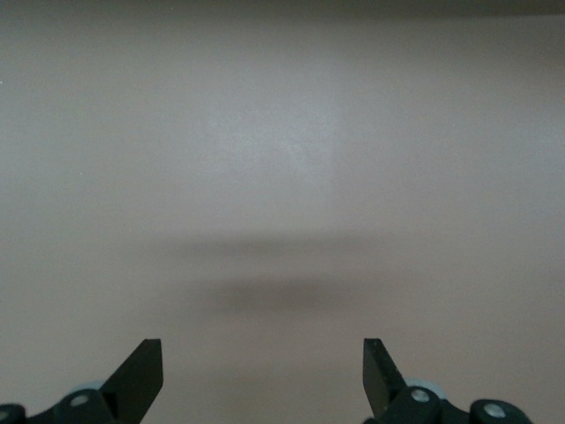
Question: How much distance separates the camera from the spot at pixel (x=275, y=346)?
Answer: Roughly 547 mm.

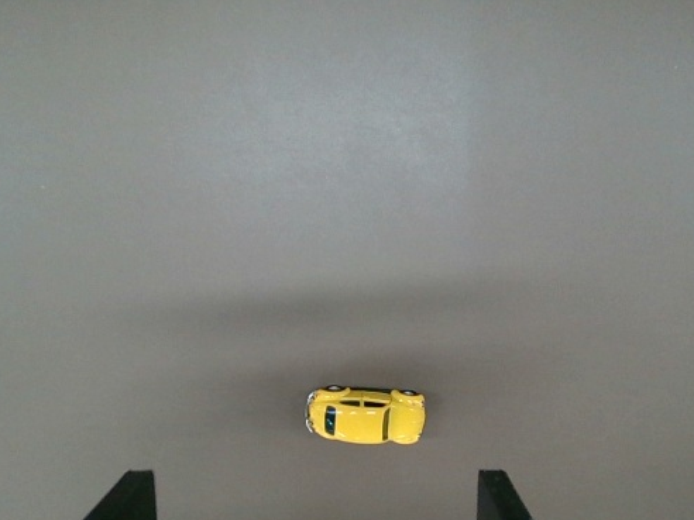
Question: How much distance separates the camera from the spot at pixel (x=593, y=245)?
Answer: Roughly 495 mm.

